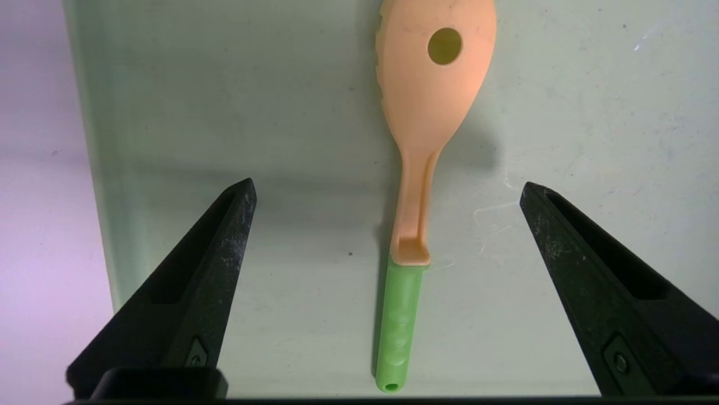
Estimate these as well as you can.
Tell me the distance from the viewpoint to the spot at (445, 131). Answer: ~12.1 centimetres
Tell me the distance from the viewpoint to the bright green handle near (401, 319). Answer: ~15.5 centimetres
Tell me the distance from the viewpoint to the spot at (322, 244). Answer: ~14.6 centimetres
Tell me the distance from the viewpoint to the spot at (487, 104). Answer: ~13.1 centimetres
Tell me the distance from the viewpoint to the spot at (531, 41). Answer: ~12.5 centimetres
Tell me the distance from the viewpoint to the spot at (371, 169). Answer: ~13.6 centimetres
